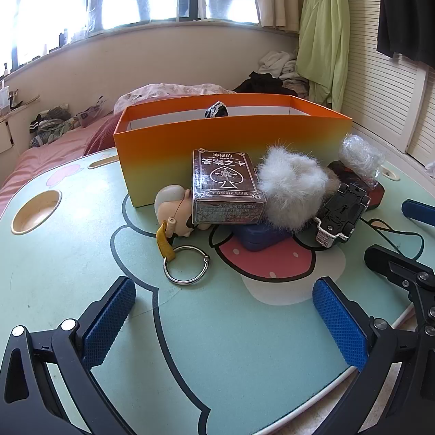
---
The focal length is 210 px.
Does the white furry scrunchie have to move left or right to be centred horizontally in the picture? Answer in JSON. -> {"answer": "left"}
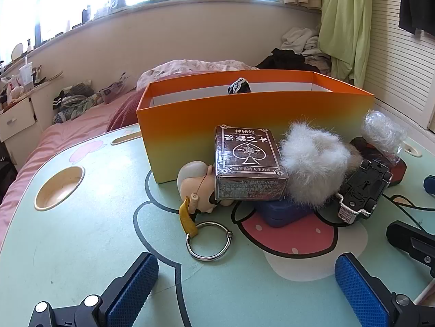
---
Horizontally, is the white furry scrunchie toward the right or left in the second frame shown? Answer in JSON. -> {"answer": "right"}
